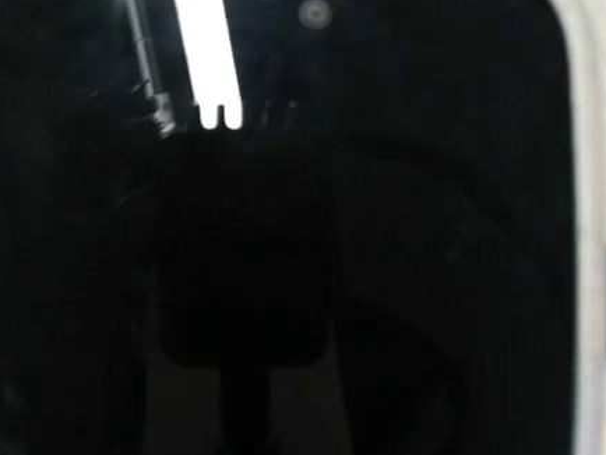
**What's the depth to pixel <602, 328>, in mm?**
~385 mm

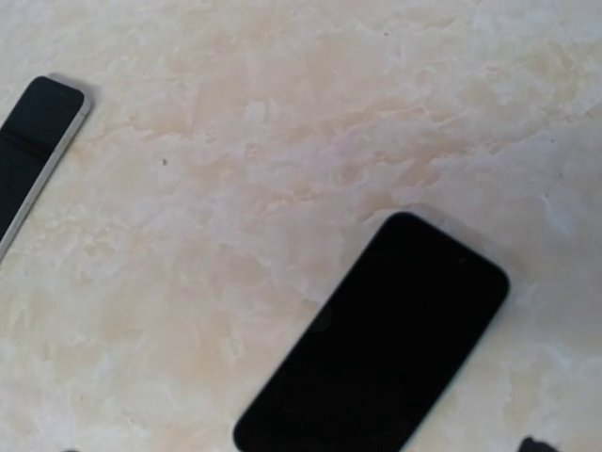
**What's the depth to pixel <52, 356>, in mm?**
~266 mm

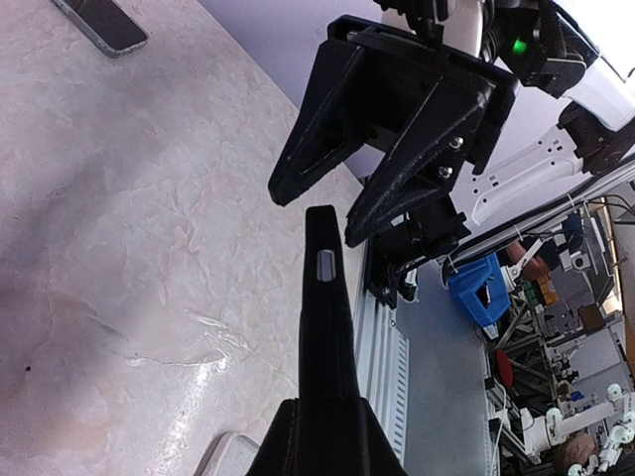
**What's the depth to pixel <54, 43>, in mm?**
~224 mm

